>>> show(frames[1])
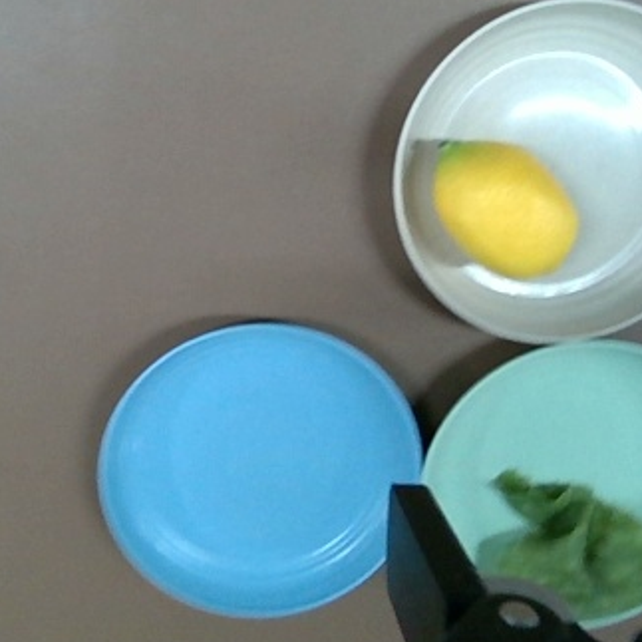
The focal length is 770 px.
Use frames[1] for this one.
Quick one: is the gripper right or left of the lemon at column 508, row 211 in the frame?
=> Left
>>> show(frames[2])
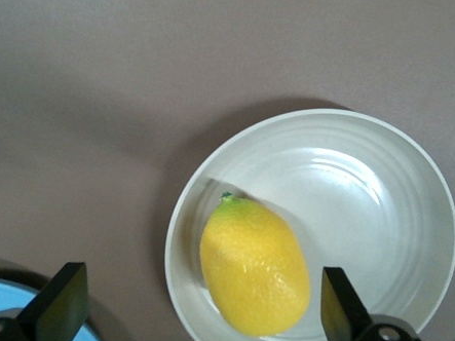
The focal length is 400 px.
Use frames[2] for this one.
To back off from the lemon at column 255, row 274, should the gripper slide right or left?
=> Left
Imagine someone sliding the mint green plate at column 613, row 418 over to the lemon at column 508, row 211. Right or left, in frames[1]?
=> Left
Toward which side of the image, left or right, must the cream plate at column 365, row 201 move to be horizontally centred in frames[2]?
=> Left
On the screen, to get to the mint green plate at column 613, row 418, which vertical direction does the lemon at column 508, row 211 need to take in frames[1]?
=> Down
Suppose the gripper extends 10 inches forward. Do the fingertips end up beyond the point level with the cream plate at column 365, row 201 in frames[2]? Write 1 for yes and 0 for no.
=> 1
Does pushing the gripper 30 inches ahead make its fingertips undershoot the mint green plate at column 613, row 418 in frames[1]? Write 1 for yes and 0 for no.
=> 0
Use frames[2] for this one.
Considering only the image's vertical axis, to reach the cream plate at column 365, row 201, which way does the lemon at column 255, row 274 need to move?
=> Up
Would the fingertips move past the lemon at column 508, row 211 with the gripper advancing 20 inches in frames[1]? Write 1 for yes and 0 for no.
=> 1
